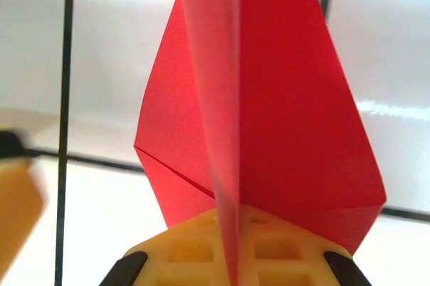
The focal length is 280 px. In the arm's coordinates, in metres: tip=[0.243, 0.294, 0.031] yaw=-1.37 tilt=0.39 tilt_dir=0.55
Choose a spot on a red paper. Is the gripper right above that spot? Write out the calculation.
Red paper: pixel (291, 123)
Where the gripper would land: (237, 207)
Offset right in the image: about 0.020 m
Offset up in the image: about 0.032 m
Image right, in the arm's axes = (cos(yaw), sin(yaw)) = (cos(-1.37), sin(-1.37)) = (0.199, -0.980)
Image up, in the arm's axes = (-sin(yaw), cos(yaw)) = (0.980, 0.199)
Move = offset right * image right + offset up * image up = 0.020 * (0.199, -0.980) + 0.032 * (0.980, 0.199) = (0.035, -0.013) m
Goal = tip + move = (0.243, 0.294) + (0.035, -0.013) = (0.278, 0.281) m
Distance to move = sqrt(0.035^2 + (-0.013)^2) = 0.037 m
Lined up (within 0.02 m)? 0.037 >= 0.02, so no
